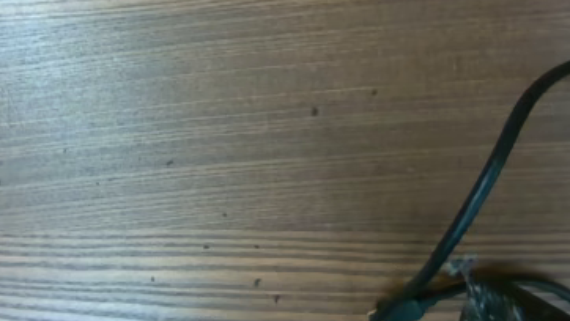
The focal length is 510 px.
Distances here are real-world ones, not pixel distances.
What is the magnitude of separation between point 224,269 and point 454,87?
0.156 meters

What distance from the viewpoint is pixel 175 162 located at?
0.278m

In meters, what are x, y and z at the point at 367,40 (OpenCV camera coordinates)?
(0.042, -0.063, 0.266)

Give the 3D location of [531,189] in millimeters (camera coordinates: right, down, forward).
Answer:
(124, 14, 277)

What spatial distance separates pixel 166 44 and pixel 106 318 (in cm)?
16.0

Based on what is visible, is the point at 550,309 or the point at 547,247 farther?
the point at 547,247

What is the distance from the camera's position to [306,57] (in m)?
0.268

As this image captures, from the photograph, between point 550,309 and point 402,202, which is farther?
point 402,202

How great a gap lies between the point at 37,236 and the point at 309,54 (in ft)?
0.611

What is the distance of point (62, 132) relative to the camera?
0.276m

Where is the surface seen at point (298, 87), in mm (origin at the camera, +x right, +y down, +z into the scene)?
(6, -39, 270)

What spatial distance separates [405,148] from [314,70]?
2.46 inches

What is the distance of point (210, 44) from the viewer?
267 mm

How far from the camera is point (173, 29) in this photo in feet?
0.873

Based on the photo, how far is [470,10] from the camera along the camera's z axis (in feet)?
0.863

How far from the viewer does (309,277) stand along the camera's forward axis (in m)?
0.286

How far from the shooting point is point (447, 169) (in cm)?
27.6

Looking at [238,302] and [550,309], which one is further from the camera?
[238,302]

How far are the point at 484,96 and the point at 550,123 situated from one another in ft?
0.115

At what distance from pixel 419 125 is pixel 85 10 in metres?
0.189

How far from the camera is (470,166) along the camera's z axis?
27.5 cm
